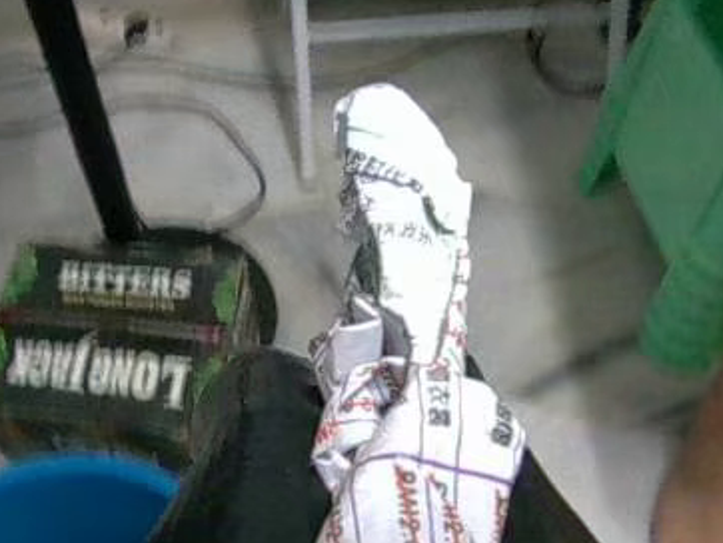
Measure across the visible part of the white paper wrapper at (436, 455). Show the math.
True size ≈ 1.6 cm
Edge pixels: (316, 442), (517, 465)
Size in the image = √((517 - 316)² + (465 - 442)²) = 202 px
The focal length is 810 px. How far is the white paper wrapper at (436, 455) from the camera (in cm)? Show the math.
Depth = focal length · true size / size in the image = 810 · 1.6 / 202 = 6.4 cm
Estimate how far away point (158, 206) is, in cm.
101.4
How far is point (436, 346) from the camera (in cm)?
7.0
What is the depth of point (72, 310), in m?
0.745
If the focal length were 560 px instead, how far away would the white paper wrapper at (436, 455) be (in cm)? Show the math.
Depth = focal length · true size / size in the image = 560 · 1.6 / 202 = 4.4 cm
